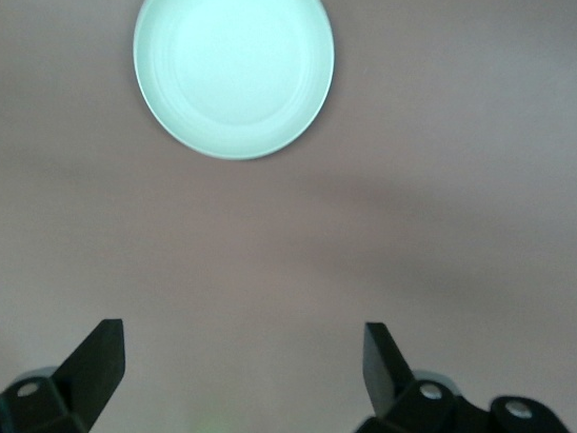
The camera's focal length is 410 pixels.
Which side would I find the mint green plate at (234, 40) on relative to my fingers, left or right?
left
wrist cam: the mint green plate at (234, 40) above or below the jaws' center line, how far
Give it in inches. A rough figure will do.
up by 7
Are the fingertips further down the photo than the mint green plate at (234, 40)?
yes
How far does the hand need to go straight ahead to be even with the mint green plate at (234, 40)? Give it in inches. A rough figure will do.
13
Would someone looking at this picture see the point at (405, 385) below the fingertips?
yes
